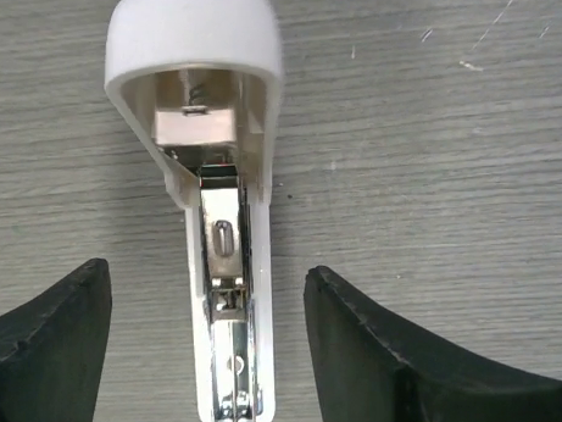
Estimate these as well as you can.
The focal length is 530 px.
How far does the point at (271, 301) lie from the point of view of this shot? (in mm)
About 191 mm
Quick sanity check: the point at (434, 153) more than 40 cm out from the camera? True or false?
False
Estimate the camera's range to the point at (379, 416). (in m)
About 0.087 m
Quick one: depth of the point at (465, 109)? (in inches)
About 7.6 in
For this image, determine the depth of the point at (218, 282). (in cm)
About 16.0 cm
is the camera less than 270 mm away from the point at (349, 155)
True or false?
True
